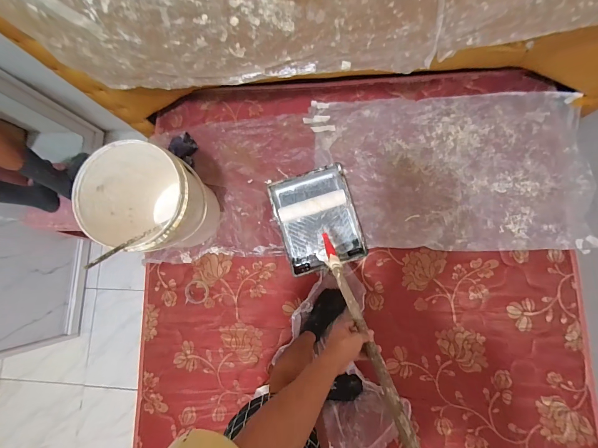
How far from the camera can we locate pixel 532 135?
97.2cm

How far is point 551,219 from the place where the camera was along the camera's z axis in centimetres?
93.0

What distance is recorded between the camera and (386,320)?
98.6 cm

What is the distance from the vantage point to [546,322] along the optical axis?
0.91 meters

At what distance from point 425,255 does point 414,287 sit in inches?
4.81

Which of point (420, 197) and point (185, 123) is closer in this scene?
point (420, 197)

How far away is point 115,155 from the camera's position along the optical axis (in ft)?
2.75

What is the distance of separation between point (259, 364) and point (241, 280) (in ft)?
1.02

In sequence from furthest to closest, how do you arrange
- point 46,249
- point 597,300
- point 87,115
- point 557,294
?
point 87,115, point 46,249, point 597,300, point 557,294

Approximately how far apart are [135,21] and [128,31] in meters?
0.03

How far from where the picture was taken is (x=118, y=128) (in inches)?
63.23

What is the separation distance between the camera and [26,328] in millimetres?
1246

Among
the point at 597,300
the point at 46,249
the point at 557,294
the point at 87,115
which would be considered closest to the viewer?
the point at 557,294

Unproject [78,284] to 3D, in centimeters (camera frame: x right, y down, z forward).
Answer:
(-113.3, 30.9, 143.2)

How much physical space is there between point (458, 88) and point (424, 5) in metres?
0.55

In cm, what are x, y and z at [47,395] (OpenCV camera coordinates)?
(-122.3, 83.4, 135.7)

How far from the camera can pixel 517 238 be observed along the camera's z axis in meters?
0.94

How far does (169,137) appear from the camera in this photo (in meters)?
1.13

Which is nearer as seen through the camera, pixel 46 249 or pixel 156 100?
pixel 156 100

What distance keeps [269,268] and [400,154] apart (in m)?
0.64

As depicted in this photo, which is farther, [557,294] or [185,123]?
[185,123]

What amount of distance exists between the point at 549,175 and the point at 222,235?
45.98 inches

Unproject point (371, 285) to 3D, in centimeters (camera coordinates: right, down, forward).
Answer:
(26.1, 22.4, 100.7)
